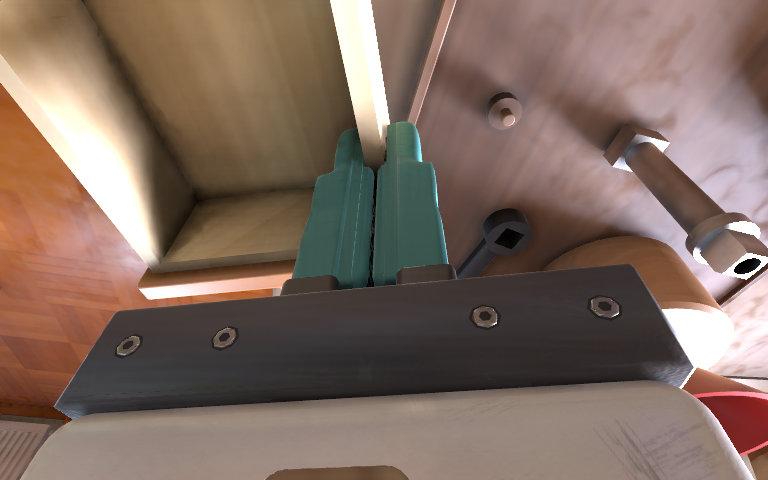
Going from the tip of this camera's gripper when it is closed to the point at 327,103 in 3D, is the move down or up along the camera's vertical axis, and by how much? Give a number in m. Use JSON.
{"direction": "up", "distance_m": 0.022}

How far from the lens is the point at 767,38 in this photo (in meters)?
0.19

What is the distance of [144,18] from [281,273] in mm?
99

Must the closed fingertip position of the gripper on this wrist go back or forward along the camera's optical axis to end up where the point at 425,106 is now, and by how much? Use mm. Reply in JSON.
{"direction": "forward", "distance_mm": 68}

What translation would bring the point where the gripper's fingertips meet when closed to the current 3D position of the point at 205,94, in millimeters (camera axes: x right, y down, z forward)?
(-68, -25, 0)

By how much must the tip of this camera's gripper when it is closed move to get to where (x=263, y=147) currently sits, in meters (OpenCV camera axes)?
(-0.050, -0.008, 0.015)

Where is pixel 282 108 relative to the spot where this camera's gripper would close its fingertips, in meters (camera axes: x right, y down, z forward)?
(-0.039, -0.020, 0.004)

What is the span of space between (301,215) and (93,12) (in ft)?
0.32

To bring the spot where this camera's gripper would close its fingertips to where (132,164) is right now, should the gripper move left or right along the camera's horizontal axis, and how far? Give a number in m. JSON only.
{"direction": "left", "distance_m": 0.092}

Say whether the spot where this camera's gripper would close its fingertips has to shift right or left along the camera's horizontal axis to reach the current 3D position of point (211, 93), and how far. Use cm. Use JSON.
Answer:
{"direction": "left", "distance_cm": 6.6}

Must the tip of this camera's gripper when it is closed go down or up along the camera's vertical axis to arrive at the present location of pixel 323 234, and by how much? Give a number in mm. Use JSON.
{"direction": "down", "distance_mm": 30}

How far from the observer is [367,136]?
11.7 centimetres

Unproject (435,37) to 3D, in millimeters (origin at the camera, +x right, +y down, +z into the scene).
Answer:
(25, -98, 192)

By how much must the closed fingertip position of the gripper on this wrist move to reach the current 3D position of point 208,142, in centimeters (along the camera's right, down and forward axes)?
(-7.3, -1.0, 1.4)

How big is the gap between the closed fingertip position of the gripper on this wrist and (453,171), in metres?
0.11

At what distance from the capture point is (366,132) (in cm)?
11.6

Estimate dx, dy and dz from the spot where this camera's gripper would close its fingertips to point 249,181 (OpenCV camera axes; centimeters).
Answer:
(-6.0, 0.5, 2.7)

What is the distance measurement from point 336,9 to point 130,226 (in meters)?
0.11

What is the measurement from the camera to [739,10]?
0.19m

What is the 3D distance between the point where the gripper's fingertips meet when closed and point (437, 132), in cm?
9.0
